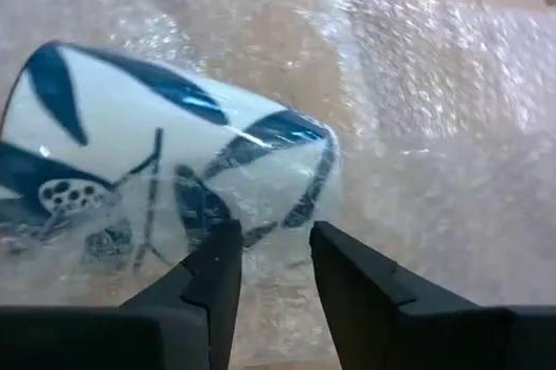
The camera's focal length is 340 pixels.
Input: Tell me whether the bubble wrap seen at (445,83) is left or right of the end effector.
[A] right [B] left
Output: A
Input: Advance the TCP 300 millimetres along its approach direction: would it remain short of the bubble wrap seen at (445,83)?
[A] Yes [B] No
Output: B
